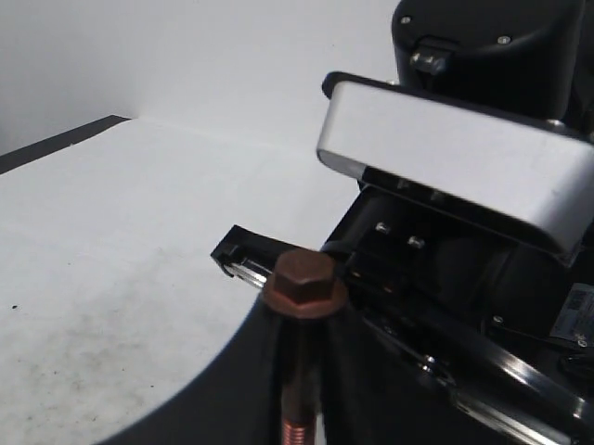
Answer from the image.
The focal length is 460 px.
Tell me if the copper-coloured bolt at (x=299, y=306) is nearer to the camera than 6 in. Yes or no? Yes
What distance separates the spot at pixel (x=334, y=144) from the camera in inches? 5.1 in
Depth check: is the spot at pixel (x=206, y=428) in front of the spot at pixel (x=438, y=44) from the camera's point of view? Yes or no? Yes
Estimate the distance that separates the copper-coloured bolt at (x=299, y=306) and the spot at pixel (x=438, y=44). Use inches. 4.1 in
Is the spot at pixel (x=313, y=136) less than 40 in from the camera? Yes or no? Yes
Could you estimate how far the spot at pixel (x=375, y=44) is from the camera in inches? 26.9 in
